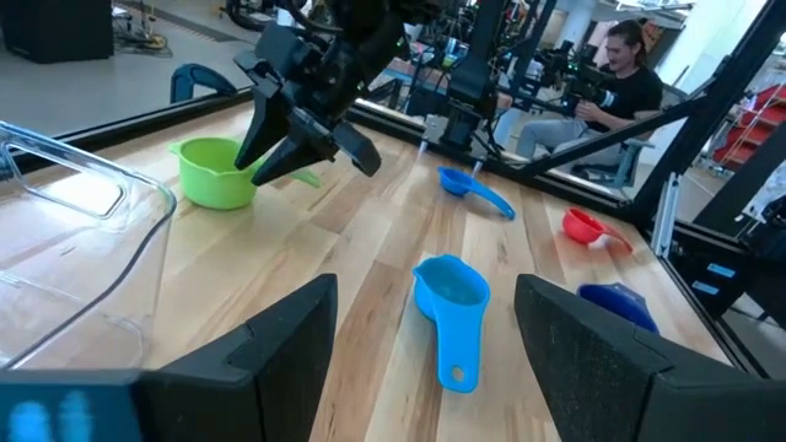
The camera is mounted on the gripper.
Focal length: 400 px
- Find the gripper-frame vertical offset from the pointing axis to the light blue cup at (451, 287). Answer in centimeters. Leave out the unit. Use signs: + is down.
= 12.6
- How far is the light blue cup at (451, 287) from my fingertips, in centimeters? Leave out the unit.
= 26.5
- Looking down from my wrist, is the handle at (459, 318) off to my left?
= Nope.
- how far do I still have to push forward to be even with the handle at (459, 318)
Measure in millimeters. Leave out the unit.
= 174
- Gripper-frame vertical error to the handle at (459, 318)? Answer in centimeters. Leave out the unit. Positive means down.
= 12.2
